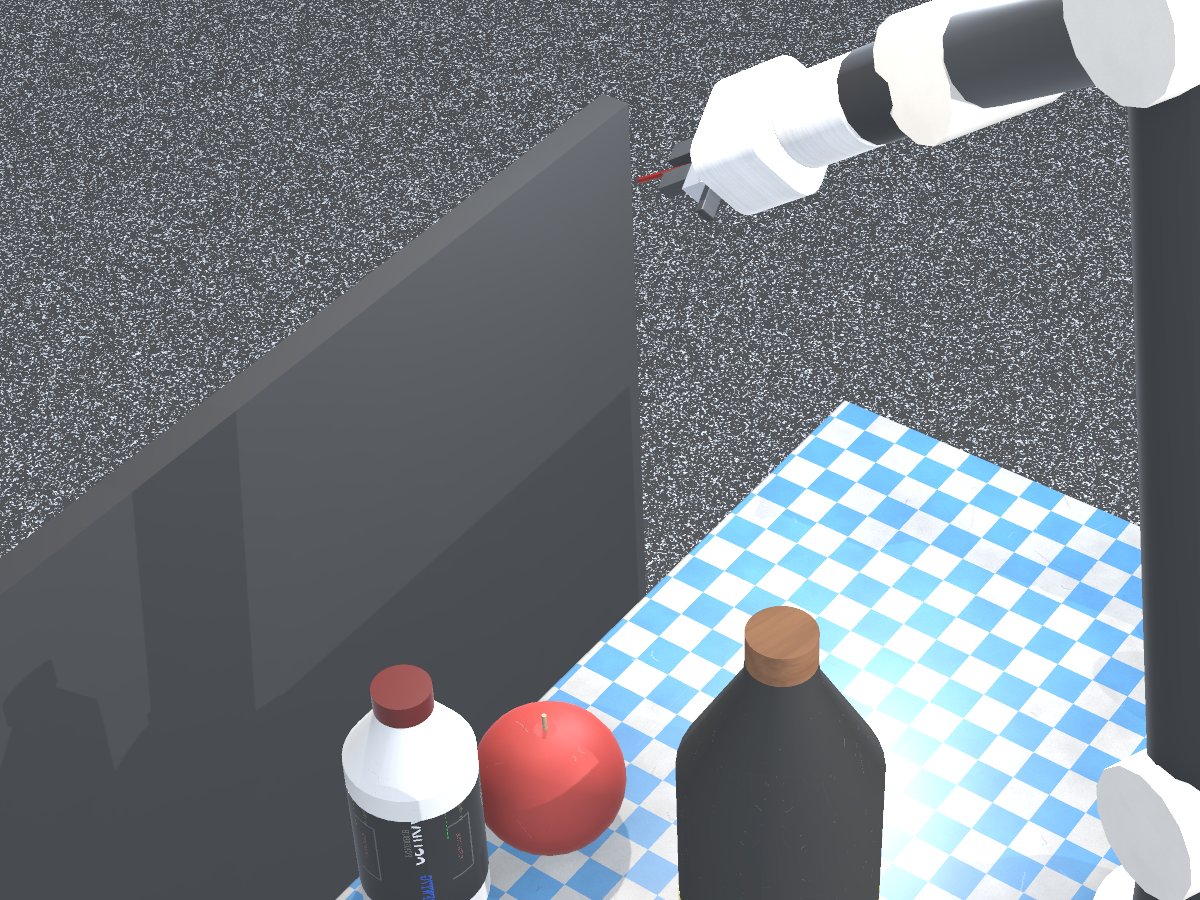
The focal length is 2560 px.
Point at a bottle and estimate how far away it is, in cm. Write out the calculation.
Pixel: (415, 795)
Endpoints: (347, 792), (479, 778)
Span in pixels = √((479 - 347)² + (792 - 778)²) = 133 px
Real span ≈ 6.5 cm
Depth = focal length × real span / span in pixels = 2560 × 6.5 / 133 = 125.1 cm
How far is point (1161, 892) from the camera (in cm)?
118.6
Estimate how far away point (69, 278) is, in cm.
323.7
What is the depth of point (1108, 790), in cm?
119.6
